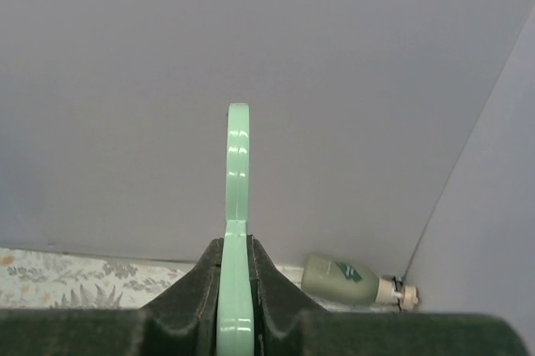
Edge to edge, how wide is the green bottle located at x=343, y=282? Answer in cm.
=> 7.1
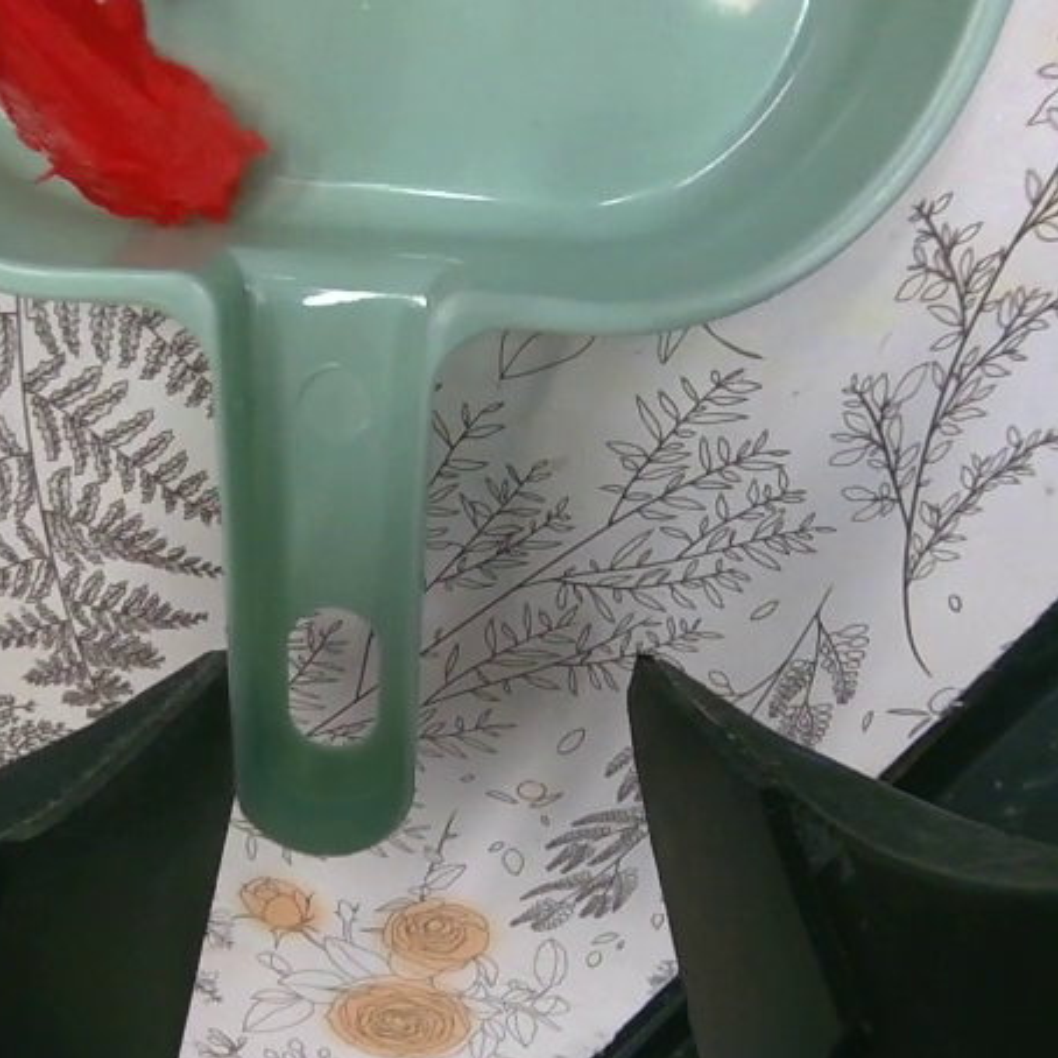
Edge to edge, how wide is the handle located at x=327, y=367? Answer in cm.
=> 2.5
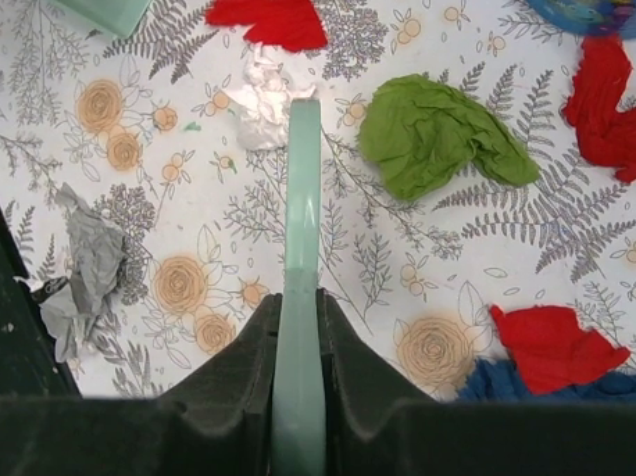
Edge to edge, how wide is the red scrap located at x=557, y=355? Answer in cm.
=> 4.4
